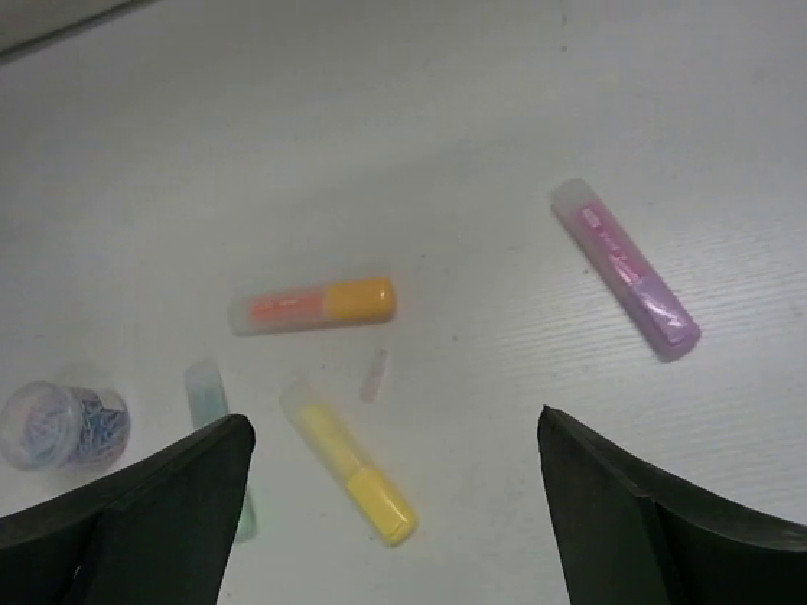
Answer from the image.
To push the pink marker seen at (x=625, y=267) away from the orange marker seen at (x=318, y=306), which side of the pink marker seen at (x=625, y=267) does my hand go on, right or left, from the camera's view?
Left.
From which side of the photo should a sideways-moving cover start so that the orange marker seen at (x=318, y=306) stays visible longer than the pink marker seen at (x=625, y=267), right or left?
Right.
